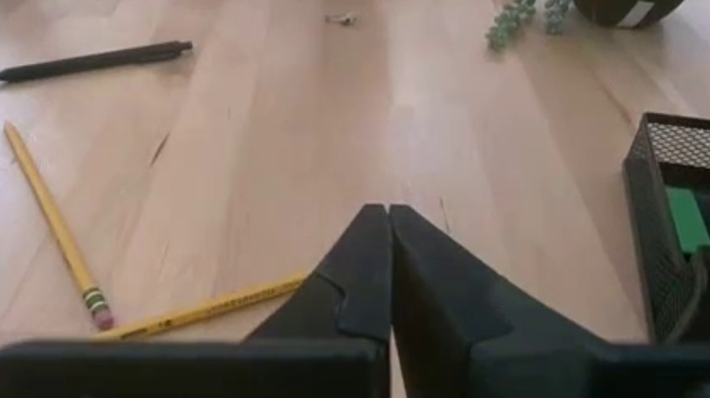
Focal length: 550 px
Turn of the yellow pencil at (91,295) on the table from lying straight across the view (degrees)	51
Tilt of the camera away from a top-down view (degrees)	45
